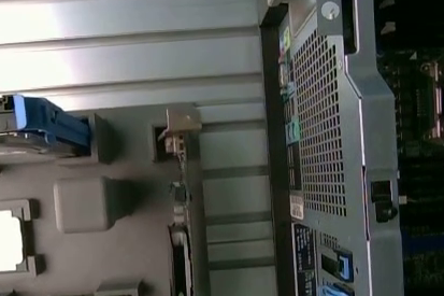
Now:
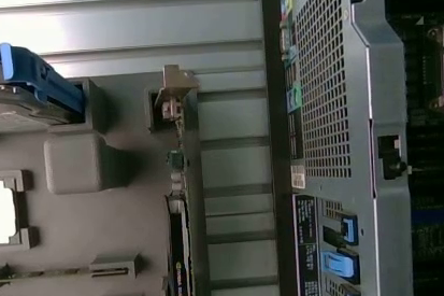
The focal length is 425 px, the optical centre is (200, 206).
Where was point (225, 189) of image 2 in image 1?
[226, 217]
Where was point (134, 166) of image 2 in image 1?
[138, 195]
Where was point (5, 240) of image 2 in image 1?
[13, 267]
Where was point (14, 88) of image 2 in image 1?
[26, 134]
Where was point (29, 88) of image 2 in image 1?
[40, 134]
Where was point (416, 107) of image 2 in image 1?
[410, 138]
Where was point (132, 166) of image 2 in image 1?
[136, 195]
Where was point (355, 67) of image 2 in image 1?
[349, 114]
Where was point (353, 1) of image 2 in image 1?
[346, 53]
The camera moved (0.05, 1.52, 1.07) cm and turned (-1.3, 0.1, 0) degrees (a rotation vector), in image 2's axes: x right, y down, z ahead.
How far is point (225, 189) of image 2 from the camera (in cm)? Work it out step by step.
Same point in image 1: (226, 217)
Lens distortion: small
Without the rotation = (226, 217) rotated by (1.3, -0.1, 0) degrees = (225, 207)
Shift in y = 207 − 189 = 18 px
Pixels from centre = 207 − 206 = 1 px
Depth = (focal length × move down − pixels from centre × move ahead) / shift = (425 × 1.52 − 1 × 1.07) / 18 = (646 − 1.07) / 18 = 644.93 / 18 = 35.8 cm
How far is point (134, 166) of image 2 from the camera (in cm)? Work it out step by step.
Same point in image 1: (138, 195)
Lens distortion: small
Without the rotation = (138, 195) rotated by (1.3, -0.1, 0) degrees = (137, 185)
Shift in y = 185 − 166 = 19 px
Pixels from centre = 185 − 206 = -21 px
Depth = (focal length × move down − pixels from centre × move ahead) / shift = (425 × 1.52 − (-21) × 1.07) / 19 = (646 − (-22.47)) / 19 = 668.47 / 19 = 35.2 cm
